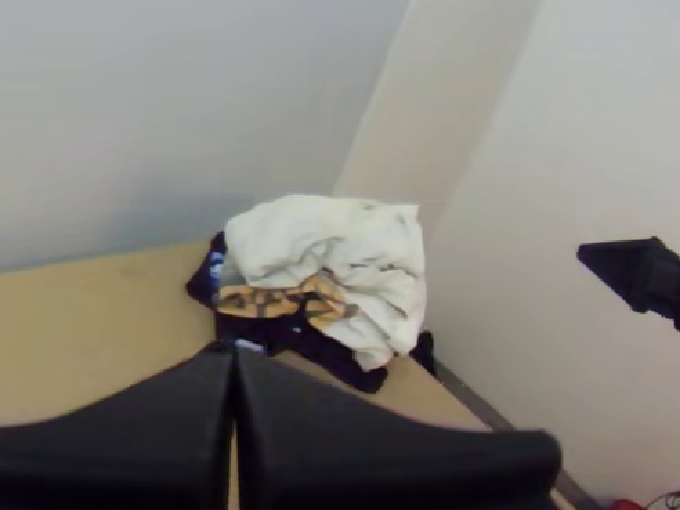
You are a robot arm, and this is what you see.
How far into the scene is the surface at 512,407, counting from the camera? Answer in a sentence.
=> From where the picture was taken, the surface at 512,407 is about 1973mm away.
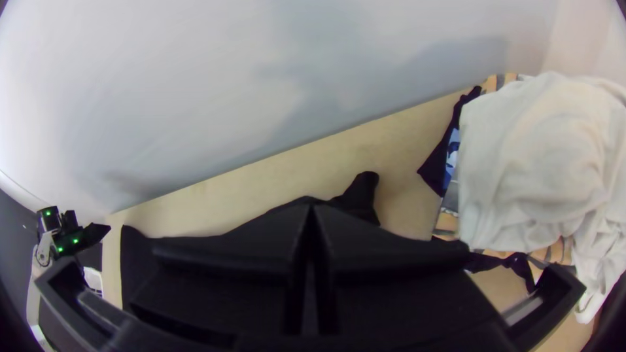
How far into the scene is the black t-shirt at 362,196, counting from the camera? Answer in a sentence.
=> From where the picture was taken, the black t-shirt at 362,196 is about 256mm away.
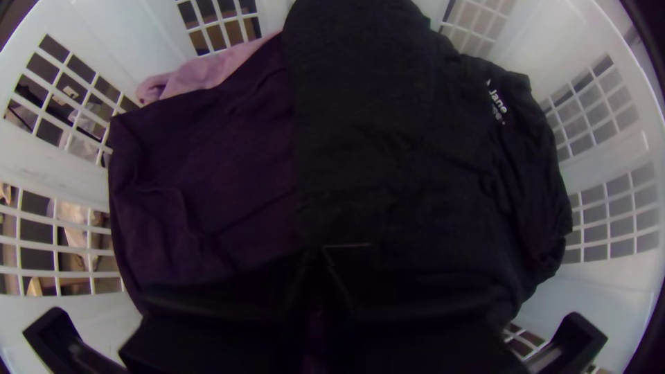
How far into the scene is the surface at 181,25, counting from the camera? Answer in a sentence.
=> From where the picture was taken, the surface at 181,25 is about 171mm away.
